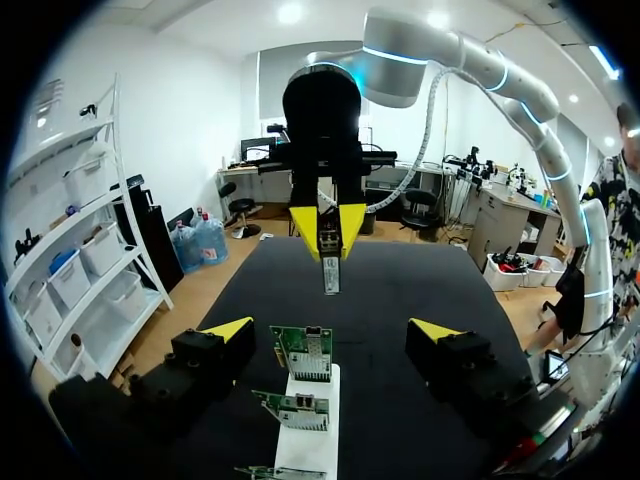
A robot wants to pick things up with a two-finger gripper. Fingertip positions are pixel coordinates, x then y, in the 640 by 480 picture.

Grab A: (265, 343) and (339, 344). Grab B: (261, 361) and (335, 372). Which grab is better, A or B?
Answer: A

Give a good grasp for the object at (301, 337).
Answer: [[268, 340], [337, 347]]

